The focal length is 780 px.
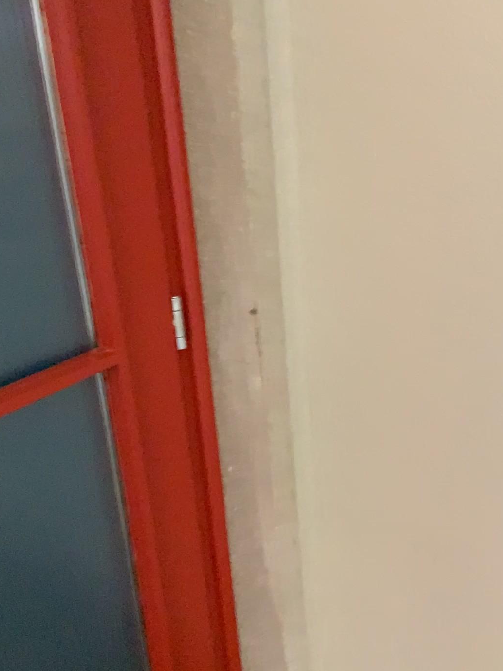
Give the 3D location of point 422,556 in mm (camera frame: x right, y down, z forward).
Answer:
(300, 386, 1359)

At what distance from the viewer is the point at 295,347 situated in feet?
4.58

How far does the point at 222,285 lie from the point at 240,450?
0.29m

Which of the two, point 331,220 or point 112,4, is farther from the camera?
point 331,220

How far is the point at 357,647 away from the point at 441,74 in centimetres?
110

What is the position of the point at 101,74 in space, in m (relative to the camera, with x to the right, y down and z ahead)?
(-0.20, -0.35, 1.05)

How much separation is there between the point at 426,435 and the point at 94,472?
0.54 m

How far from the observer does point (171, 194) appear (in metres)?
1.20

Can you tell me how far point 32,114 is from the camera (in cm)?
104

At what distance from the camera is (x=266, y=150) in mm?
1172

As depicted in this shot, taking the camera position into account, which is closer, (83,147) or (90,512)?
(83,147)

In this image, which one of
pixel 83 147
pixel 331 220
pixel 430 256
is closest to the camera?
pixel 83 147

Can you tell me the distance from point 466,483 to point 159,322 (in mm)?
552

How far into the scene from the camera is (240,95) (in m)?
1.12

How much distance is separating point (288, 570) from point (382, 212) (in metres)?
0.75

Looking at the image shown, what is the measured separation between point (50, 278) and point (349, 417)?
57 centimetres

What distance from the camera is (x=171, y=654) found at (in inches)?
55.7

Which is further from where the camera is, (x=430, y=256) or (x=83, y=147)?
(x=430, y=256)

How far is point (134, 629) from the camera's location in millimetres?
1317

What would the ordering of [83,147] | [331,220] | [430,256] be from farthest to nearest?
[331,220] → [430,256] → [83,147]

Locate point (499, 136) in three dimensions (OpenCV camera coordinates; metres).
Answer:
(0.33, -0.26, 1.03)

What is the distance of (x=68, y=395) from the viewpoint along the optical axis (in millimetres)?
1171

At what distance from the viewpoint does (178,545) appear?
1369 mm
